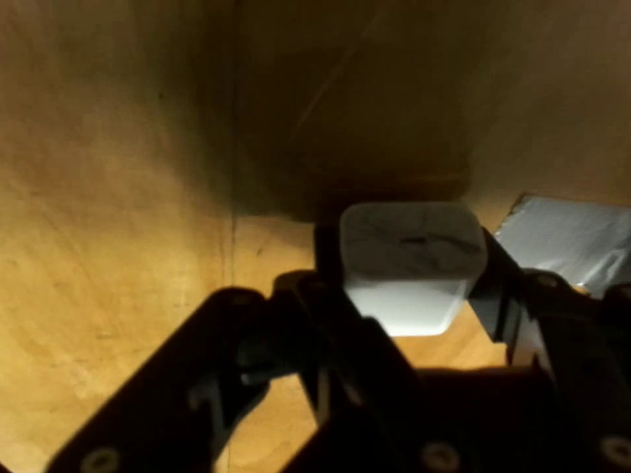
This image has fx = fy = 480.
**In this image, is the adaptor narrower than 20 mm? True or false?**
false

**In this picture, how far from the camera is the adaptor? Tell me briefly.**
Approximately 136 mm.

